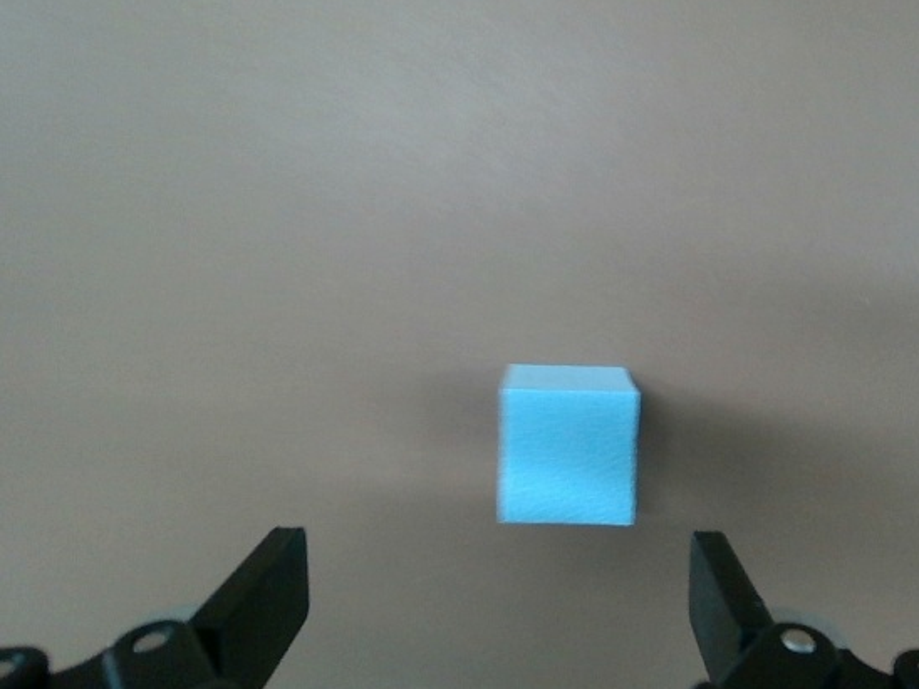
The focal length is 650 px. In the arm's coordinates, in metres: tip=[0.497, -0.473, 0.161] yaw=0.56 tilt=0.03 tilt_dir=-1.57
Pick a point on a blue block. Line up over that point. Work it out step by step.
Blue block: pixel (567, 416)
Spot straight below the gripper: (522, 412)
Offset right in the image ≈ 0.019 m
Offset up in the image ≈ -0.002 m
Image right, in the arm's axes = (cos(yaw), sin(yaw)) = (cos(0.56), sin(0.56)) = (0.847, 0.531)
Image up, in the arm's axes = (-sin(yaw), cos(yaw)) = (-0.531, 0.847)
Move = offset right × image right + offset up × image up = 0.019 × (0.847, 0.531) + (-0.002) × (-0.531, 0.847) = (0.017, 0.008) m
Target = tip + move = (0.497, -0.473) + (0.017, 0.008) = (0.514, -0.465) m
Length of the move = √(0.017² + 0.008²) = 0.019 m
Lined up to begin with (within 0.02 m)? 0.019 < 0.02, so yes
